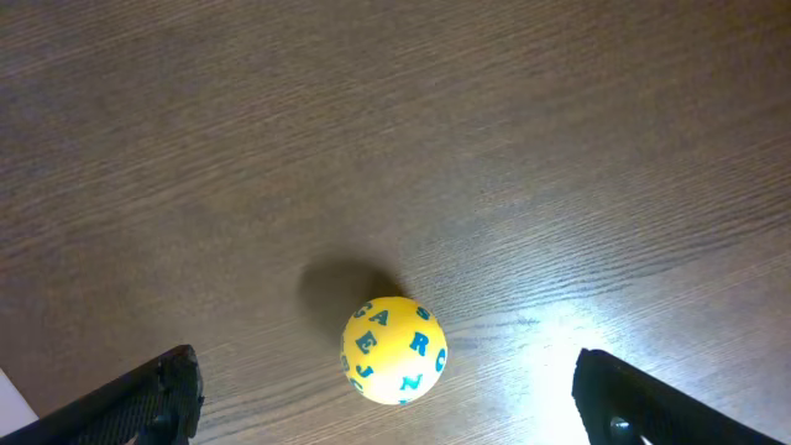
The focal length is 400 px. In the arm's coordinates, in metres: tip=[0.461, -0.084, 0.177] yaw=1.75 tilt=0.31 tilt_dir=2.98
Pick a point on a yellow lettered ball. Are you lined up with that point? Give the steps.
Yellow lettered ball: pixel (393, 346)
Spot straight below the gripper: (364, 236)
Gap right in the image ≈ 0.015 m
Gap up in the image ≈ -0.053 m
Image right, in the arm's axes = (cos(yaw), sin(yaw)) = (cos(1.75), sin(1.75)) = (-0.178, 0.984)
Image up, in the arm's axes = (-sin(yaw), cos(yaw)) = (-0.984, -0.178)
Move = gap right × image right + gap up × image up = 0.015 × (-0.178, 0.984) + (-0.053) × (-0.984, -0.178) = (0.049, 0.024) m
Target = tip + move = (0.461, -0.084) + (0.049, 0.024) = (0.510, -0.060) m
Length of the move = √(0.049² + 0.024²) = 0.055 m
Lined up (within 0.02 m)? 0.055 ≥ 0.02, so no
